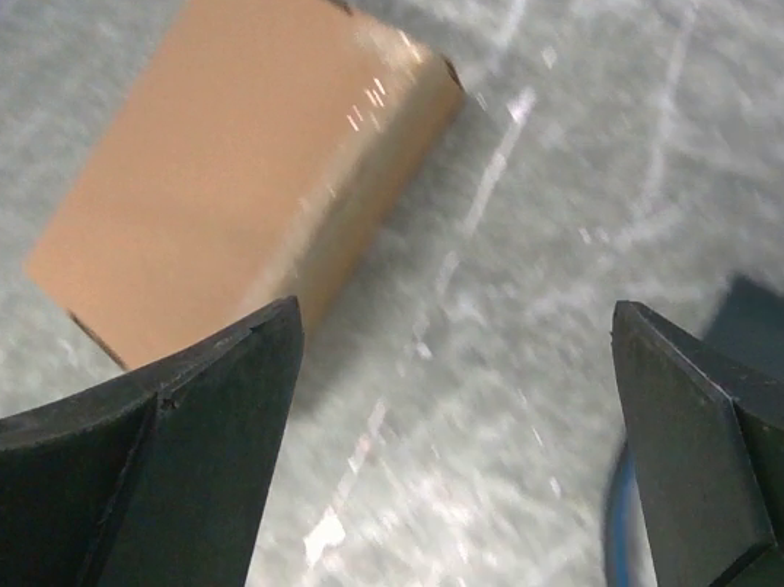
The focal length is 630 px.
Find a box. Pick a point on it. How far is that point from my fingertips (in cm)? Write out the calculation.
Where the fingertips would meet: pixel (457, 314), depth ≈ 14.9 cm
Box: pixel (287, 109), depth ≈ 37.6 cm
Forward = object depth − fingertip depth = 37.6 − 14.9 = 22.7 cm
Right of the fingertips ≈ -11.0 cm
Down from the fingertips ≈ -9.3 cm
Distance = √(forward² + right² + down²) = √(22.7² + (-11.0)² + (-9.3)²) = 26.9 cm
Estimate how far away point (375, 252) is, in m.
0.41
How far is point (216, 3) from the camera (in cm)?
40.7
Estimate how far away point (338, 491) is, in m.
0.40
